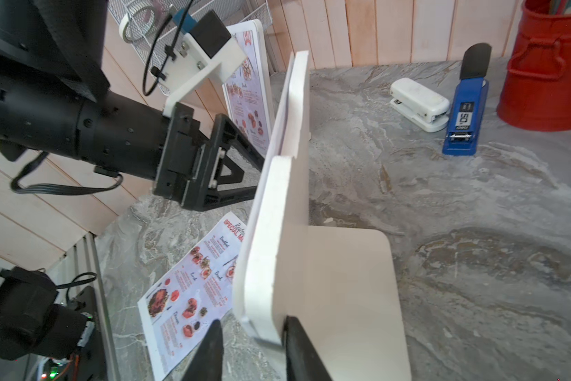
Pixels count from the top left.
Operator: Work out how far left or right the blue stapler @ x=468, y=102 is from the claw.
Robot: Roughly 0.262 m right for the blue stapler @ x=468, y=102.
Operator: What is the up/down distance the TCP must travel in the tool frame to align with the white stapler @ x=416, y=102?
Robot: About 0.056 m up.
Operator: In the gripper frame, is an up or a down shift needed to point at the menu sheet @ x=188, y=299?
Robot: In the gripper's own frame, pointing straight at the menu sheet @ x=188, y=299 requires the gripper to move down.
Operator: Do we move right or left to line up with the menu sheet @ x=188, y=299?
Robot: Hmm, left.
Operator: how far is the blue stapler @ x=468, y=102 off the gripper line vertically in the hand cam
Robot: Roughly 0.060 m up.
